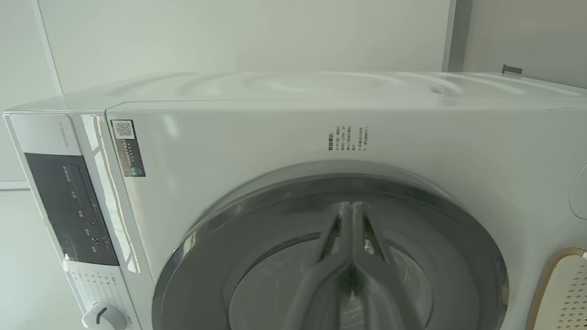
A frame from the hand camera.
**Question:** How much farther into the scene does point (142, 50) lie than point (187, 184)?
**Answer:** Seen from the camera, point (142, 50) lies further off than point (187, 184) by about 593 millimeters.

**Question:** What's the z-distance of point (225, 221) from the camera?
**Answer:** The photo places point (225, 221) at a depth of 348 millimeters.

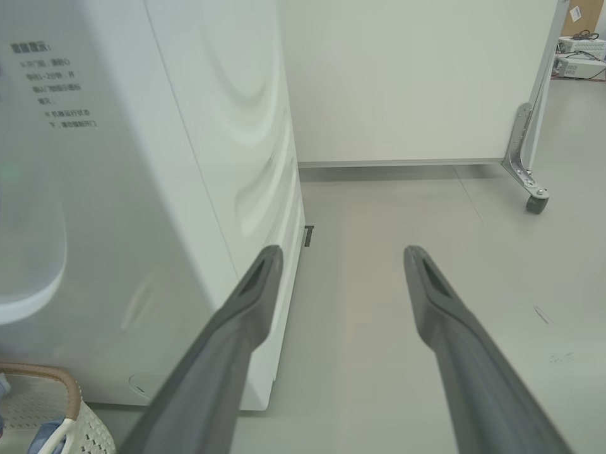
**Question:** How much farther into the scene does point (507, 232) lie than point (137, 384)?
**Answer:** Seen from the camera, point (507, 232) lies further off than point (137, 384) by about 297 millimeters.

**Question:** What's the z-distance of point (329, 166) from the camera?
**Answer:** The photo places point (329, 166) at a depth of 880 millimeters.

